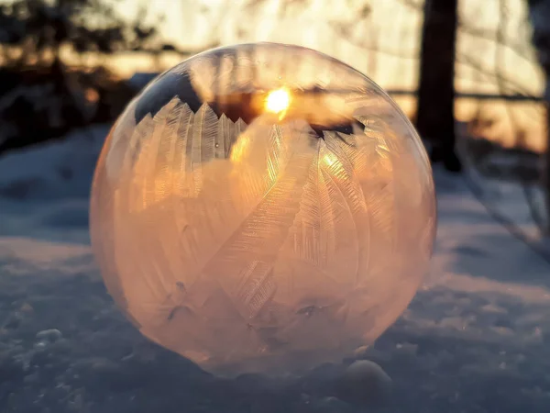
* **required jaw opening for the round ice sphere:** 8.0 cm
